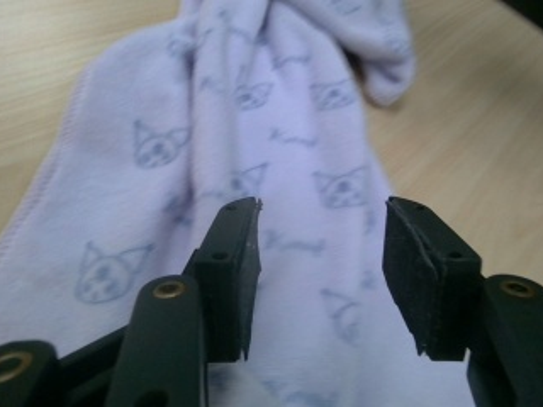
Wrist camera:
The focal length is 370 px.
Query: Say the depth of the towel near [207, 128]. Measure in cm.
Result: Close to 16.9 cm.
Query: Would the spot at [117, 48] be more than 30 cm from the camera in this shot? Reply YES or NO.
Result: NO.
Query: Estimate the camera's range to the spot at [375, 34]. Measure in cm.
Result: Somewhere near 23.4 cm.
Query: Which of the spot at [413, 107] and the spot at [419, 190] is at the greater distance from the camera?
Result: The spot at [413, 107] is the farther one.
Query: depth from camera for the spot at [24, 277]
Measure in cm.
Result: Depth: 13.6 cm.
